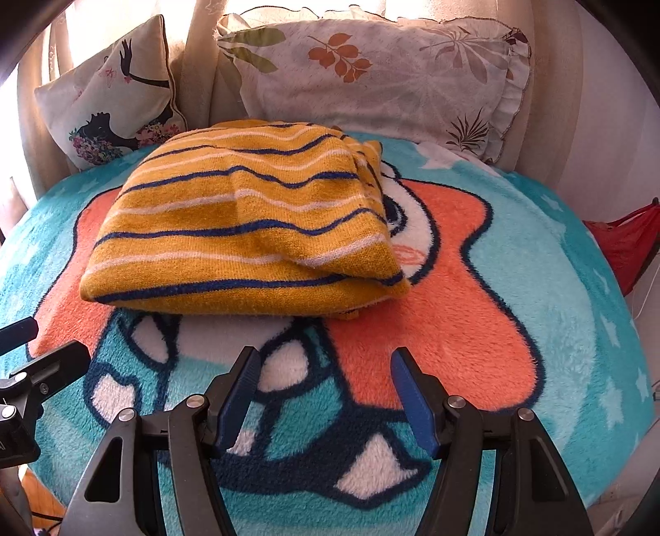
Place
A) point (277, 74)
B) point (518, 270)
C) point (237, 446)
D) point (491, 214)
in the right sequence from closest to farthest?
point (237, 446) → point (518, 270) → point (491, 214) → point (277, 74)

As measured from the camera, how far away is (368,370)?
0.124m

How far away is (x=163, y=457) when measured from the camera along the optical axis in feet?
0.275

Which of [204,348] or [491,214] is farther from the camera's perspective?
[491,214]

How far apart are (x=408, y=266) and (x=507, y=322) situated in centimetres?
8.5

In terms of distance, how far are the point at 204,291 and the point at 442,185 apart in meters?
0.266

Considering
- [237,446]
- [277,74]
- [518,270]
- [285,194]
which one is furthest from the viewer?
[277,74]

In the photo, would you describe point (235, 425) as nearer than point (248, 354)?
Yes

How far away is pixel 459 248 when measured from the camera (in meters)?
0.189

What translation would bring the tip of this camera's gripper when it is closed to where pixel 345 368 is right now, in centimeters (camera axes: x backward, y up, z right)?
(0.5, -0.7, 0.9)

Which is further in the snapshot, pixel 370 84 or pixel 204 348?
pixel 370 84

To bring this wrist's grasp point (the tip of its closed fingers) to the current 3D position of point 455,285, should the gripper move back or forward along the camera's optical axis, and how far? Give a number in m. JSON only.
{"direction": "forward", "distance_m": 0.034}

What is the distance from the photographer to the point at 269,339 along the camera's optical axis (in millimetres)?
133

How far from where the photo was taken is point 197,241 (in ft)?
0.427

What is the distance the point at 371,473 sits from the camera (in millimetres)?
90

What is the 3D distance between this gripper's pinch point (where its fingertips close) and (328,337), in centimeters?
1.0

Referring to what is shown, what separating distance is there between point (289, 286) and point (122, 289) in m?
0.093

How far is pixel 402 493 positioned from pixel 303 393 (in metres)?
0.070

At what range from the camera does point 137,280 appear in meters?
0.105

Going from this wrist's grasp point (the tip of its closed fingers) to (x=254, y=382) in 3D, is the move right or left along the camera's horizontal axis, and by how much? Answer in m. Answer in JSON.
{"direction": "left", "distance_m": 0.033}

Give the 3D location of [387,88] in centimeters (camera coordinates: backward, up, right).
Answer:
(-26.6, 27.1, 8.5)

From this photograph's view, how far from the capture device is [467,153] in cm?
35.2

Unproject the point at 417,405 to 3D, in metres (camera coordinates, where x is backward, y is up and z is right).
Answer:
(-0.080, -0.044, 0.033)

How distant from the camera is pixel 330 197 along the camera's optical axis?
0.143 metres

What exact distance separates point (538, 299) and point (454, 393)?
120 millimetres

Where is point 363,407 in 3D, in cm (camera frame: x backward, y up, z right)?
(-11.1, -6.0, 1.8)

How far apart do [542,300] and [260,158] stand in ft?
0.812
